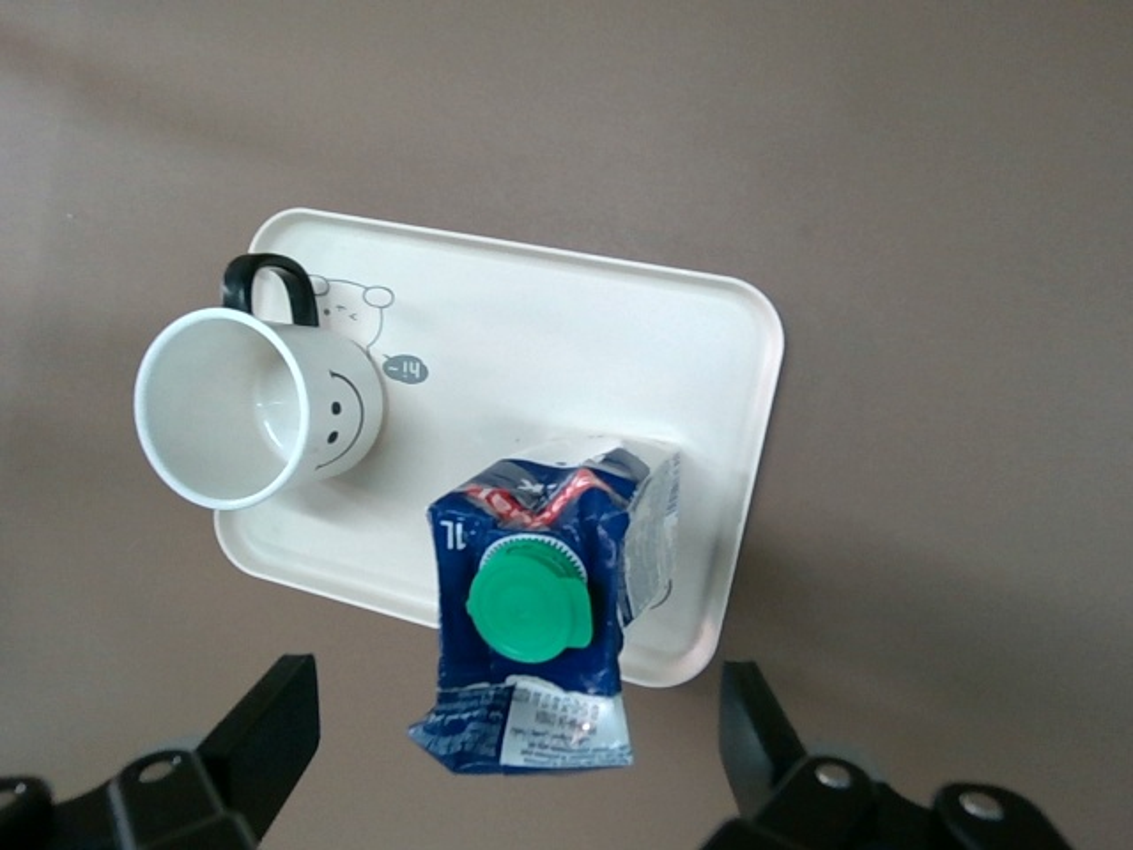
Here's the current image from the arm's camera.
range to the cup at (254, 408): 403 millimeters.
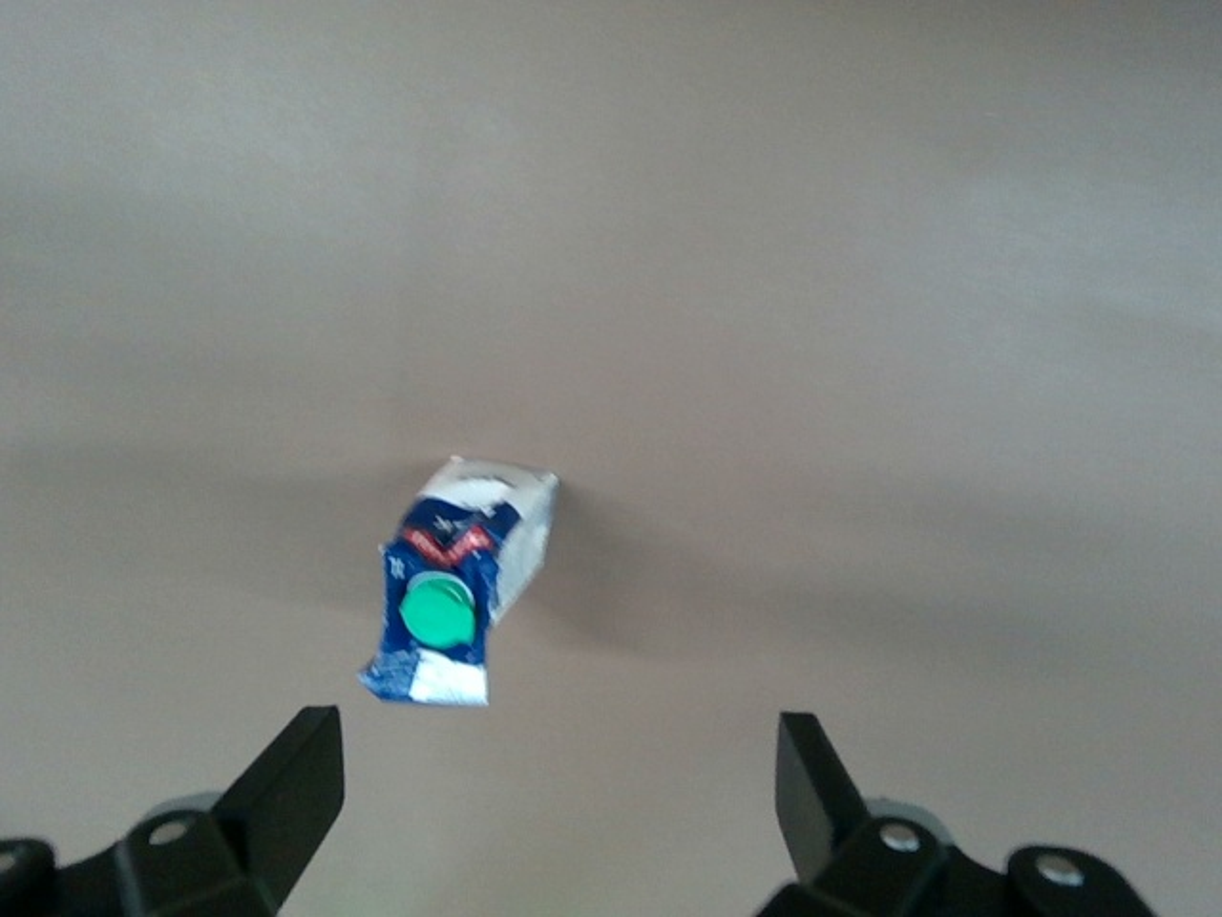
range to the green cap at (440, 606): 344 millimeters.
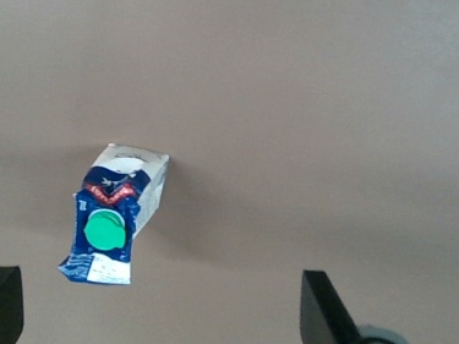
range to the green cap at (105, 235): 397 millimeters.
